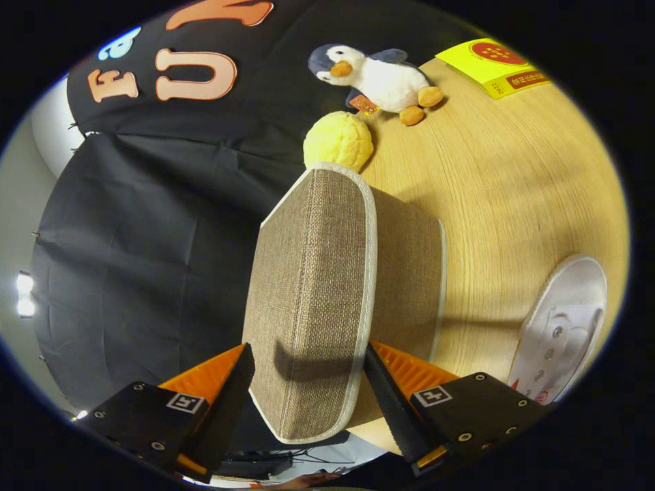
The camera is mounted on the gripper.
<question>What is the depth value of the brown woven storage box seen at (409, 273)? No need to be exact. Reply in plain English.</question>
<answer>Approximately 20cm.</answer>
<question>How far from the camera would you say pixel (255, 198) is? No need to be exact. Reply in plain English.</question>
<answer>Around 94cm.</answer>
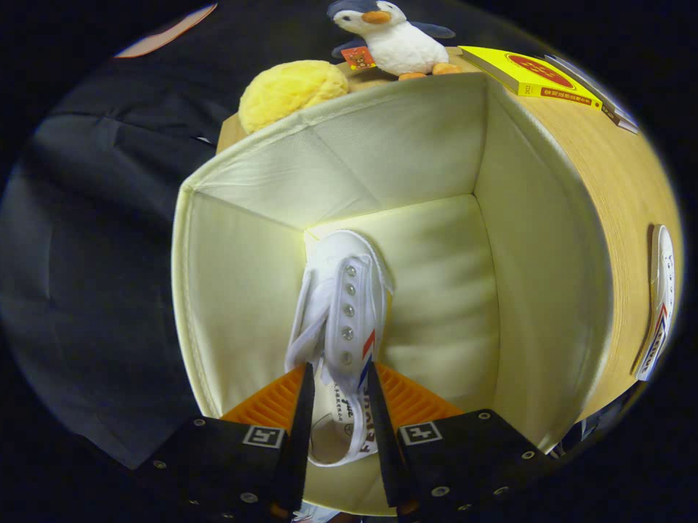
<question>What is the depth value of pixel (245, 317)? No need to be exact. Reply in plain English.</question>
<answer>Approximately 16cm.</answer>
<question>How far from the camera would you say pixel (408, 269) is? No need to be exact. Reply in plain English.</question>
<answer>Around 23cm.</answer>
